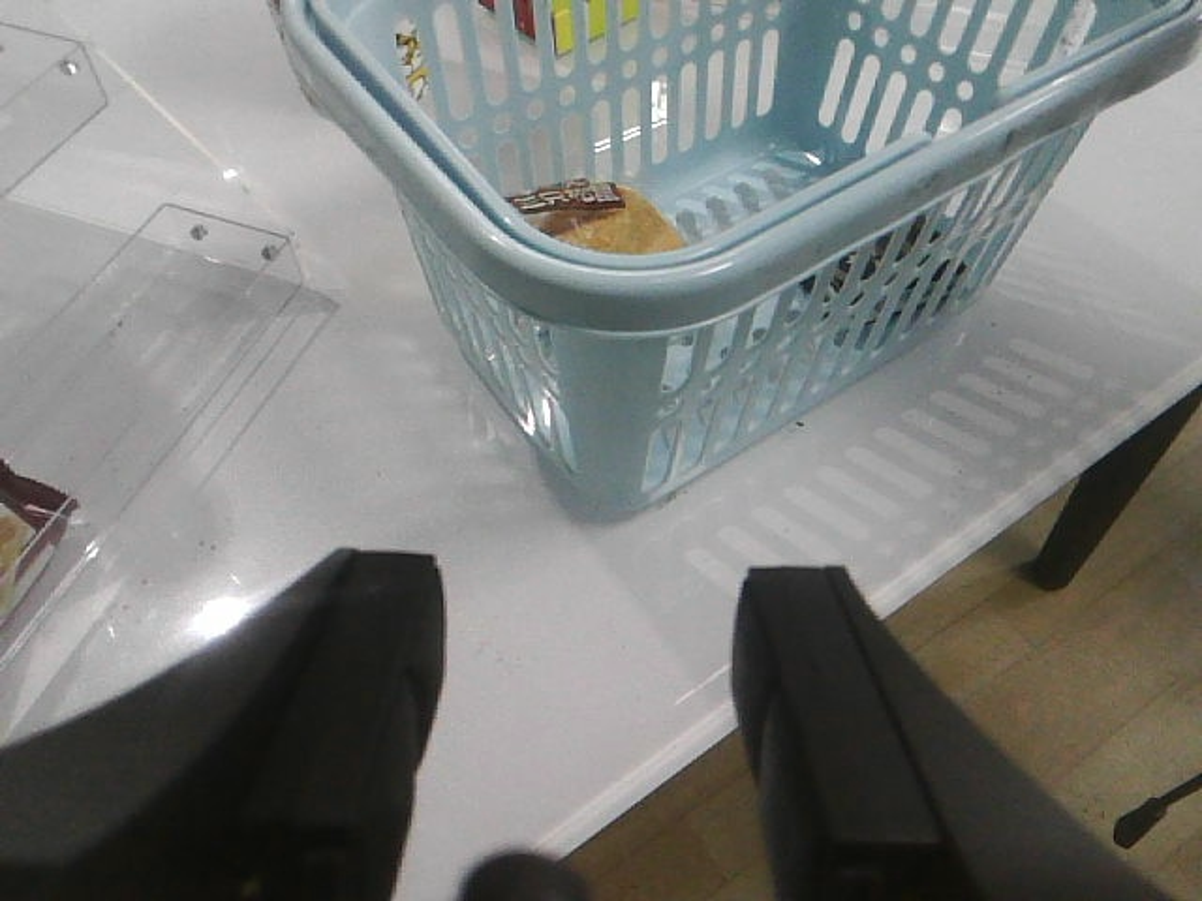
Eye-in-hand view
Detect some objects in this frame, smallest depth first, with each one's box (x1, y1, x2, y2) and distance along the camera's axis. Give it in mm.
- light blue plastic basket: [282, 0, 1202, 511]; 277 mm
- packaged snack: [394, 19, 430, 101]; 384 mm
- packaged snack: [0, 460, 77, 621]; 386 mm
- packaged snack: [509, 178, 686, 253]; 453 mm
- clear plastic container: [0, 201, 314, 668]; 476 mm

